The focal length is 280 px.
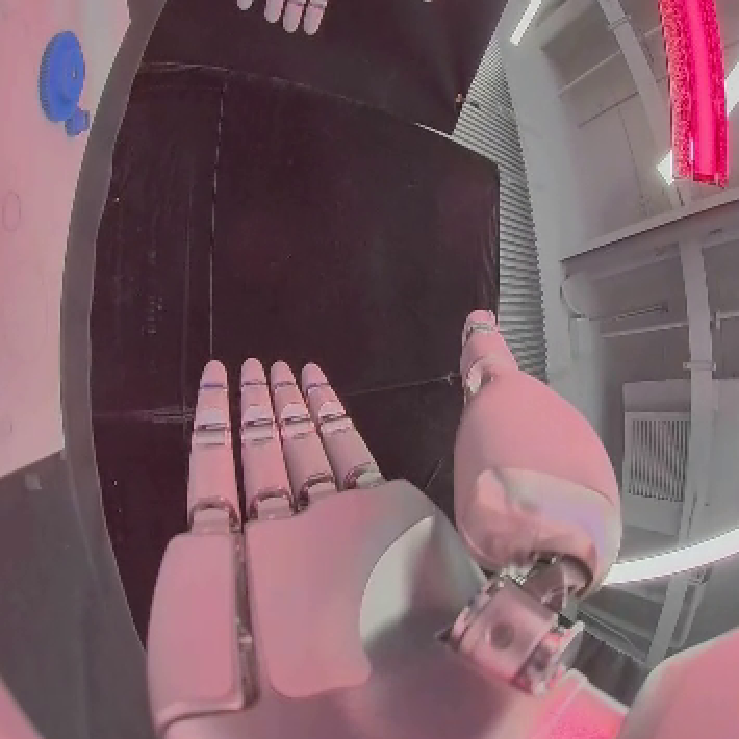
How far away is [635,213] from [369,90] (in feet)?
6.19

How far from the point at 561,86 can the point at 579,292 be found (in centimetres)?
157.2

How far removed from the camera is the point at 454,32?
0.69 meters

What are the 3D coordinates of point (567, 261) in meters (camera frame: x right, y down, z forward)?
(1.247, -0.515, 1.443)

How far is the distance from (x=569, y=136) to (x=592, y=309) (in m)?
1.19

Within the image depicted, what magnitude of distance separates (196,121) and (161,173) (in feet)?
0.53

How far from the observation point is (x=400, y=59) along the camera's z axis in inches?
28.78

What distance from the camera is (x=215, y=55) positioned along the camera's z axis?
539mm

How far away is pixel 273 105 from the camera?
2.192 feet

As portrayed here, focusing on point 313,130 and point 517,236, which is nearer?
point 313,130

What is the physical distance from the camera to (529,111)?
137.3cm

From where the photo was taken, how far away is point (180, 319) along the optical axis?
1.895ft

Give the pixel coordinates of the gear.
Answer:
(65, 75)

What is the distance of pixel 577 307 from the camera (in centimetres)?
146.5

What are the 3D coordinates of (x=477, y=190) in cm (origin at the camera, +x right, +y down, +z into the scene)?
(45.7, -60.1, 103.2)

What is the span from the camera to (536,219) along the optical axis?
1.33 meters

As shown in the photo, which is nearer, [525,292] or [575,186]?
[525,292]

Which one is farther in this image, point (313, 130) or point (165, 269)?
point (313, 130)
